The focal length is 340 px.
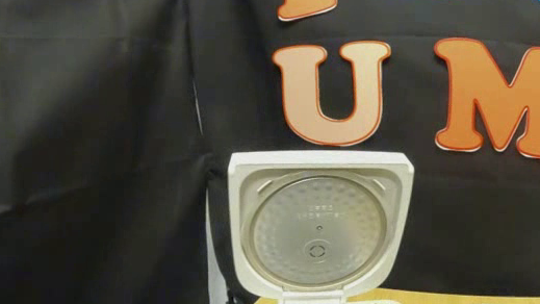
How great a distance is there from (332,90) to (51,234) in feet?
2.62

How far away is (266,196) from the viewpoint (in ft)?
1.39

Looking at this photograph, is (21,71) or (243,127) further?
(243,127)

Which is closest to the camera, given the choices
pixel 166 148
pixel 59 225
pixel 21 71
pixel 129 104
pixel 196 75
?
pixel 21 71

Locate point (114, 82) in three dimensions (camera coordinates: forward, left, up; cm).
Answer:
(76.7, 38.9, 20.9)

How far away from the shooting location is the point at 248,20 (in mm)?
996

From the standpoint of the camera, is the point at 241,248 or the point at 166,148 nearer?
the point at 241,248

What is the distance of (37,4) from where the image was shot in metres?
0.56

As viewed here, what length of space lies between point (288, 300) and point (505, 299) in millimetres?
604

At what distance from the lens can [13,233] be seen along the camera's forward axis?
496mm

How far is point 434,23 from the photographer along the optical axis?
0.71 meters

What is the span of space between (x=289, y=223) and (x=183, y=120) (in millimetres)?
693

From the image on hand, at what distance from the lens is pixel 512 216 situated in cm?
64.1

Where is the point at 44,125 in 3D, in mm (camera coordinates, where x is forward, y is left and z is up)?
(580, 468, 76)

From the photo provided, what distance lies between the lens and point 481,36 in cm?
65.0

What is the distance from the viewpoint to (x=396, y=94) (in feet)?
2.57

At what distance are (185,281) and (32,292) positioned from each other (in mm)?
570

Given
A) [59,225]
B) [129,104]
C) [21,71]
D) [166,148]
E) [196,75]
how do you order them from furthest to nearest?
[196,75] → [166,148] → [129,104] → [59,225] → [21,71]

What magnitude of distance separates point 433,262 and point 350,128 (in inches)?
18.08

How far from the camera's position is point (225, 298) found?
119.6cm

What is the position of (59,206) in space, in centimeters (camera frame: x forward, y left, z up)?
(60.8, 45.4, -12.5)

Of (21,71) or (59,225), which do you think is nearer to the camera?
(21,71)

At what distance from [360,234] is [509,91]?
566 mm
